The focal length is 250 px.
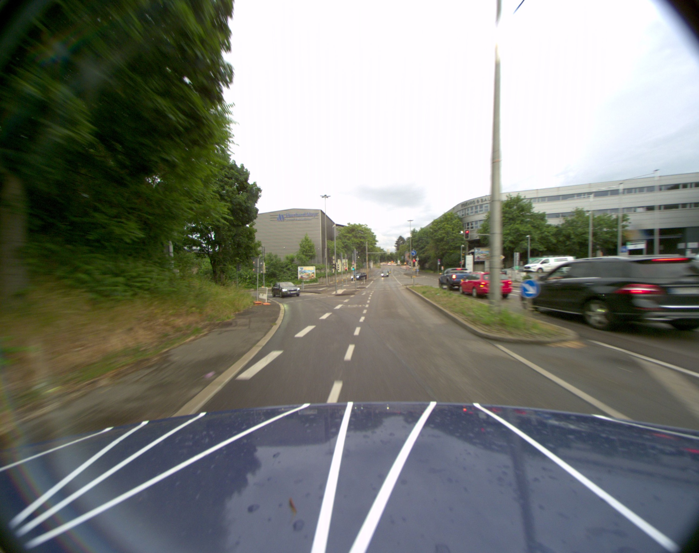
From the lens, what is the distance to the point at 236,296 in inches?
528

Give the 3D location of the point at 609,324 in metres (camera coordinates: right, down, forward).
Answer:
(5.90, 1.04, 5.59)

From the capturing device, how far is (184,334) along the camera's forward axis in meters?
7.15

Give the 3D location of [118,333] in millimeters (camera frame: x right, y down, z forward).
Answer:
(-4901, 1144, 5170)

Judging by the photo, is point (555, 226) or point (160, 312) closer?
point (160, 312)

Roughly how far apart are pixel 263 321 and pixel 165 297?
3.38m

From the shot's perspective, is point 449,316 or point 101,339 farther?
point 449,316

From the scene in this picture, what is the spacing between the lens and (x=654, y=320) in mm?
4953

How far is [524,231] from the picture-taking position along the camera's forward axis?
44.5 m

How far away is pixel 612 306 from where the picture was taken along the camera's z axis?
18.4ft

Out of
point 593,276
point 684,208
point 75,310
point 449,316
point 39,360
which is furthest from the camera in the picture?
point 684,208

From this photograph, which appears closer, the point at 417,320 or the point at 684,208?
the point at 417,320

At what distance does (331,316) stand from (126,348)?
6864 mm

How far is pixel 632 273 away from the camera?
5.30 m

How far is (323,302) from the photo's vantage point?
54.6 ft

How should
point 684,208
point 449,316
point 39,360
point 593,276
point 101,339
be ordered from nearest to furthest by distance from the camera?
point 39,360 → point 101,339 → point 593,276 → point 449,316 → point 684,208

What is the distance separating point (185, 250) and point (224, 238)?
2.93 meters

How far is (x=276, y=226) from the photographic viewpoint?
59.3 metres

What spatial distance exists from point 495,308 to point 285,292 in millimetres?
18142

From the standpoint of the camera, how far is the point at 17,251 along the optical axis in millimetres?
4018

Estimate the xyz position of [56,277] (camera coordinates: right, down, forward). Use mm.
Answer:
(-6229, -37, 5199)

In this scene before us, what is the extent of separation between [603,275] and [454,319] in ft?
11.6

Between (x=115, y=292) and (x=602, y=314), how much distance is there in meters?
11.7
